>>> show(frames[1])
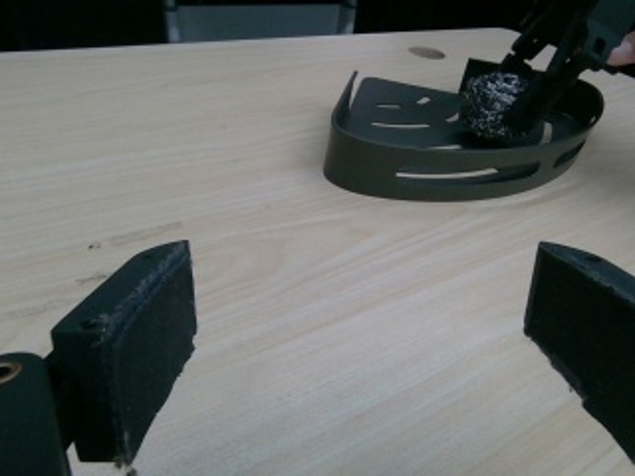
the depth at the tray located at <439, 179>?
12 inches

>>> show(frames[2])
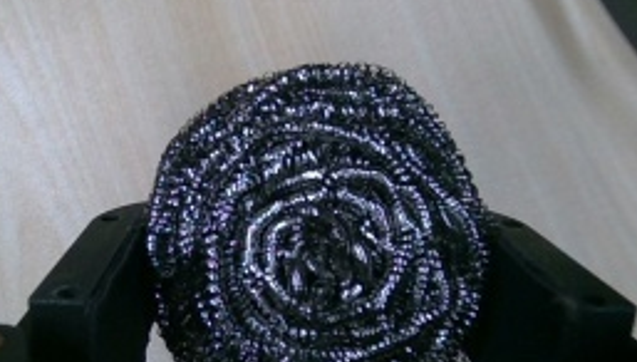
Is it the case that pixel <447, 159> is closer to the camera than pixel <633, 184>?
Yep

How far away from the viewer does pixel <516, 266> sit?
3 inches

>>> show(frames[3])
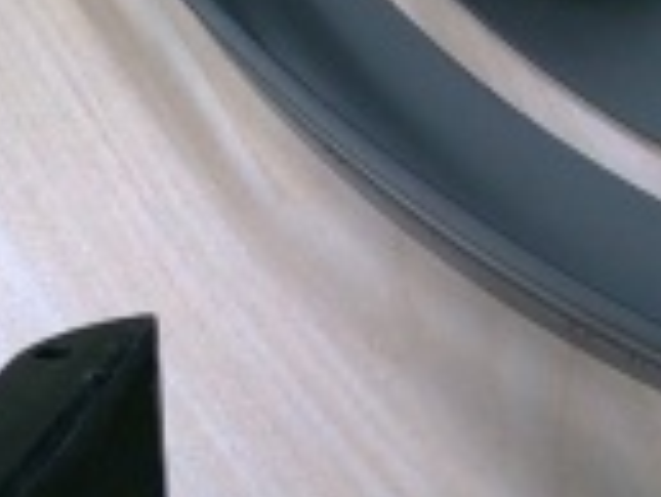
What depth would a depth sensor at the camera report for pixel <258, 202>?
7 inches

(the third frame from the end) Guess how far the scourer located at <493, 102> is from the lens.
13 inches

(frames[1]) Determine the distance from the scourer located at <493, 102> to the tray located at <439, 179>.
4 inches

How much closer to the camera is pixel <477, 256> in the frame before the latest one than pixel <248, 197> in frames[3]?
4 inches

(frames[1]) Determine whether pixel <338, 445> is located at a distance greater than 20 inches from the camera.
Nope

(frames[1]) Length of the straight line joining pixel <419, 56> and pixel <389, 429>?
19 inches

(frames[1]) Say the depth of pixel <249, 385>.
7 inches

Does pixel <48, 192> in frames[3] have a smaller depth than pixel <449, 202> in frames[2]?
Nope

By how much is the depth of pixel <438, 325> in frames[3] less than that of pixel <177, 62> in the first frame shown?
10 inches

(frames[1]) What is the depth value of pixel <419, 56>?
21 inches

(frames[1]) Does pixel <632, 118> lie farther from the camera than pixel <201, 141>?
Yep

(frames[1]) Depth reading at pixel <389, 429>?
7 inches

